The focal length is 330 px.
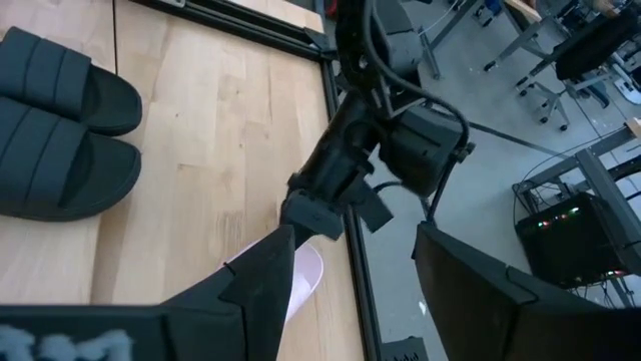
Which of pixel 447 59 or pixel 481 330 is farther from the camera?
pixel 447 59

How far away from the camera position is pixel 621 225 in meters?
1.849

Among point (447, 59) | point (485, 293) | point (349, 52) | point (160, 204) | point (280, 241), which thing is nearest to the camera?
point (485, 293)

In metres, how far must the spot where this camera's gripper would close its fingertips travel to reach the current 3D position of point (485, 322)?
0.050

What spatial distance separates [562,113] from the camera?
12.046 ft

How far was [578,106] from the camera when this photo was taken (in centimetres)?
396.4

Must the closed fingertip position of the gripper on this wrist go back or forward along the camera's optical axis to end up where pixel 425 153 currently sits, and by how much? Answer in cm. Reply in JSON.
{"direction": "forward", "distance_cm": 18.8}

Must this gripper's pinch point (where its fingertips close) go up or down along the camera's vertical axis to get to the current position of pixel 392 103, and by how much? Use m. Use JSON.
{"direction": "up", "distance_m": 0.092}

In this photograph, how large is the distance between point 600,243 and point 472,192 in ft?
2.410

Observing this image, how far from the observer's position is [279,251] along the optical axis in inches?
3.25

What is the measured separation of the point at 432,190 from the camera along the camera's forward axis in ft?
1.017

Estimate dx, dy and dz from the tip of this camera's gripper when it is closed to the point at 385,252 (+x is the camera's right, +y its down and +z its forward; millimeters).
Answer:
(307, 328, 1505)

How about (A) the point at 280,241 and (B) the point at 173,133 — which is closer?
(A) the point at 280,241

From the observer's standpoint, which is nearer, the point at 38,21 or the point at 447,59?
the point at 38,21

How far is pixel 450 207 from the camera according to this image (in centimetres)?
203.2

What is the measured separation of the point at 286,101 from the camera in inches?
23.60

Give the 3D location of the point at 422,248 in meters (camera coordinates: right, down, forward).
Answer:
(0.030, 0.020, 0.096)

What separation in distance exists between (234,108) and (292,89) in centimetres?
13.6

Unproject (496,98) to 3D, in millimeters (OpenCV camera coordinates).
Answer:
(1760, -846, 3228)

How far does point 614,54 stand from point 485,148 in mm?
1886

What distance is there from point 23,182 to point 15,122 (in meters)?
0.055

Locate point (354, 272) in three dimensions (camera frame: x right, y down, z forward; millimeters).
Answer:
(48, 132, 477)

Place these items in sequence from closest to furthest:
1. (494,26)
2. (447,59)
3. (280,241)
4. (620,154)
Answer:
(280,241)
(620,154)
(447,59)
(494,26)

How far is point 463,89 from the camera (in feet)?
9.780

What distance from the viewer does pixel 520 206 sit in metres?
2.414

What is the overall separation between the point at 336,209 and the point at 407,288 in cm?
141.5

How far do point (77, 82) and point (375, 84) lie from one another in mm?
304
